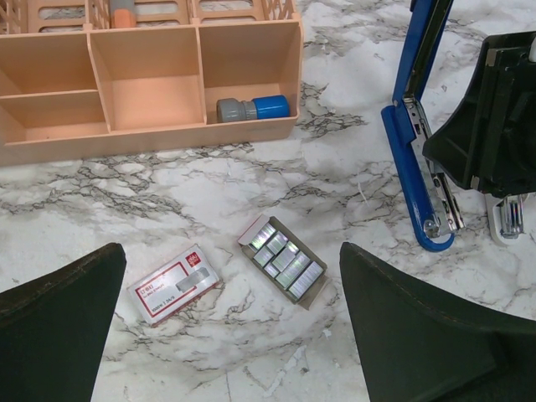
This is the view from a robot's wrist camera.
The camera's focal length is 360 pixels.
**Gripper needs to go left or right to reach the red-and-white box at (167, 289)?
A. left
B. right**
A. left

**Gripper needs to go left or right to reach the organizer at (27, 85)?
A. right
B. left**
B. left

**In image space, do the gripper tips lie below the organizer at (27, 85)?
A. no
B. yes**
B. yes

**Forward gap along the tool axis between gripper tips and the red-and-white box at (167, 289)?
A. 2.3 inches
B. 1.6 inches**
A. 2.3 inches

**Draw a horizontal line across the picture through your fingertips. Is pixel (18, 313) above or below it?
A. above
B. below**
B. below

